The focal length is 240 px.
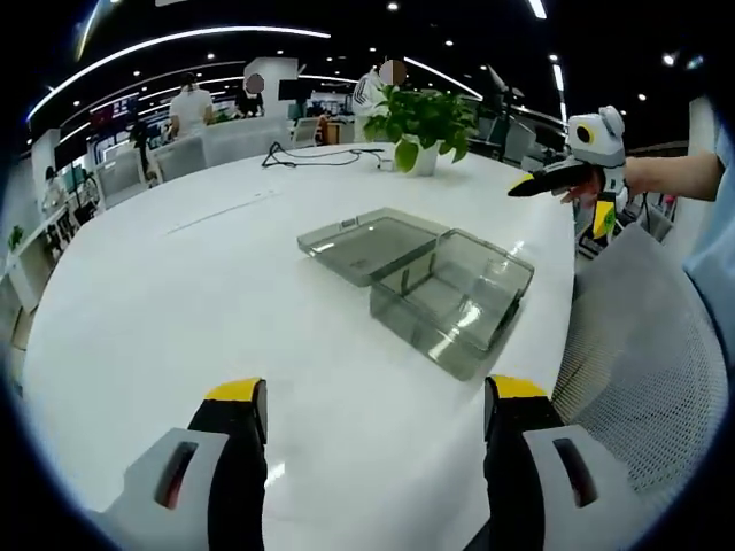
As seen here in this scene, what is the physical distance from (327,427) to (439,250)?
225mm

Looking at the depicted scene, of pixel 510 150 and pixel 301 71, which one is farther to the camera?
pixel 510 150

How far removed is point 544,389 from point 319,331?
0.714 feet

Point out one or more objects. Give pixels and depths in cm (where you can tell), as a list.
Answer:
- mesh chair (642, 380)
- box (453, 299): 25.5 cm

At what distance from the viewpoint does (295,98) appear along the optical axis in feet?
9.373

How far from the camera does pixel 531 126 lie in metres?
3.734

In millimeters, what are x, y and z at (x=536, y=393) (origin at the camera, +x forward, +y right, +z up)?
(80, 72, -53)

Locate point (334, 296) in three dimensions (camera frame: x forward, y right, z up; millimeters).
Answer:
(246, -40, -23)

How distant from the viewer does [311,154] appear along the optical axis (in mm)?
894

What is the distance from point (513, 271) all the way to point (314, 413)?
254 millimetres

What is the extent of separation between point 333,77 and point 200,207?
18.139 ft

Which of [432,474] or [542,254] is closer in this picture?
[432,474]

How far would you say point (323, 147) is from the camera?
3.516 feet

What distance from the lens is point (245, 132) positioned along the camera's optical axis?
894 mm

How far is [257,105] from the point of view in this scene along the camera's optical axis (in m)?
2.668

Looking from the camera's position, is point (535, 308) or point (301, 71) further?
point (301, 71)

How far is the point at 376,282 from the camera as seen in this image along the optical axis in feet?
0.645

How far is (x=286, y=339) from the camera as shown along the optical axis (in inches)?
7.73
